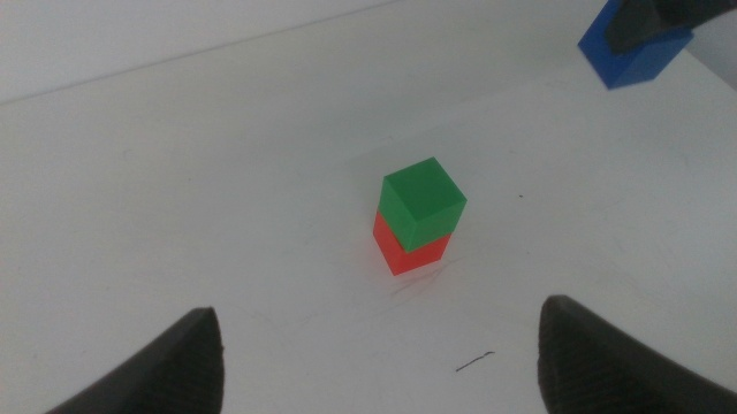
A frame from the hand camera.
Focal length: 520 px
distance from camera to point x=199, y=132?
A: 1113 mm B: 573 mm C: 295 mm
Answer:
B
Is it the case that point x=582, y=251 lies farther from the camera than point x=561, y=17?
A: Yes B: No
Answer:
B
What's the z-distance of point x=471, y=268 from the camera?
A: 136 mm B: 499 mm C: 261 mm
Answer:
B
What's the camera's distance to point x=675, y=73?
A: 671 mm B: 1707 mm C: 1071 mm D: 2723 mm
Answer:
A
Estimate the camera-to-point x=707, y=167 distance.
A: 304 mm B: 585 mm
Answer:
B
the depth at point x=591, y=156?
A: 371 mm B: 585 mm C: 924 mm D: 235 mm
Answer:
B
